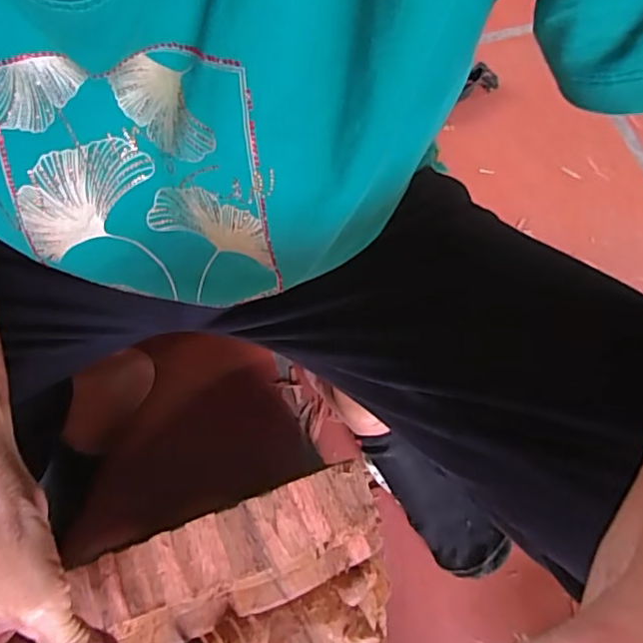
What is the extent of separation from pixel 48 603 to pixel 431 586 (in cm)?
42.5

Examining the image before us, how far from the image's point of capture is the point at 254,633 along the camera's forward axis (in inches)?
14.97

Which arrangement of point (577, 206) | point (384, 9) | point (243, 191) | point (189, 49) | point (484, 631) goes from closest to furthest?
1. point (384, 9)
2. point (189, 49)
3. point (243, 191)
4. point (484, 631)
5. point (577, 206)

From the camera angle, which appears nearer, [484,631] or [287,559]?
[287,559]

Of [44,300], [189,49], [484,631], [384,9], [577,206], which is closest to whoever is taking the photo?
[384,9]

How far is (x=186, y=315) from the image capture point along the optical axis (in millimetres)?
414

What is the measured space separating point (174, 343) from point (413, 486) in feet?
0.93

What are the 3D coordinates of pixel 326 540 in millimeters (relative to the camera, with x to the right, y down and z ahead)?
(1, 147, 407)

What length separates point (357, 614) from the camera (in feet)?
1.35

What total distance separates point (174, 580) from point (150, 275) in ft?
0.65

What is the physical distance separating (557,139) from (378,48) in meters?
0.68

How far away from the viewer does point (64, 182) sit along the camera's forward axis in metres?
0.24

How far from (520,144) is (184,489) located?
59.8 cm

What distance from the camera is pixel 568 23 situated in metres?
0.19

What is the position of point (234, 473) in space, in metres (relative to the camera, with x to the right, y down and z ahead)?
(-0.095, 0.157, 0.610)

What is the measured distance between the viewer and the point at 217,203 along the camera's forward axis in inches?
10.19

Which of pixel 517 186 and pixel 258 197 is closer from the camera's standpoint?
pixel 258 197

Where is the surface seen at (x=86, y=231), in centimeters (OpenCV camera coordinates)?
(-11.6, -4.5, 26.7)

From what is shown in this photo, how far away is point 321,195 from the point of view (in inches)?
9.63

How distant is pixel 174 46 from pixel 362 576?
0.36 metres

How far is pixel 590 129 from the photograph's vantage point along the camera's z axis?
774 millimetres

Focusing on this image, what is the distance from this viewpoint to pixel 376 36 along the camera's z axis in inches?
6.99

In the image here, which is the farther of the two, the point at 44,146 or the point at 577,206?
the point at 577,206
